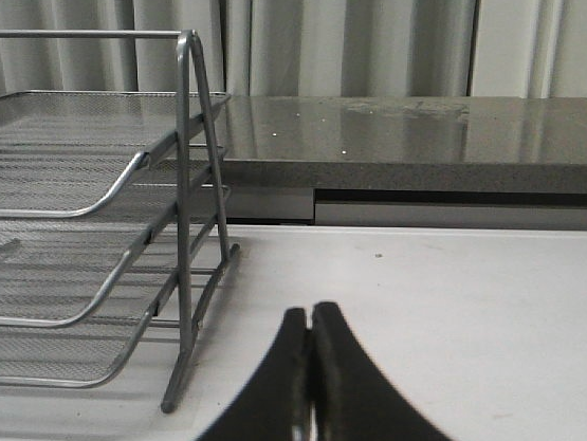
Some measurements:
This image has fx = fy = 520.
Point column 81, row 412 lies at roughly 388 mm from the camera.
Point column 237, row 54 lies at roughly 1199 mm from the camera.
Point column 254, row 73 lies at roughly 1215 mm from the camera.
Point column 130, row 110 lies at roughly 631 mm from the camera.
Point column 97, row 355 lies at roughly 439 mm from the camera.
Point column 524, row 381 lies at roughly 411 mm from the camera.
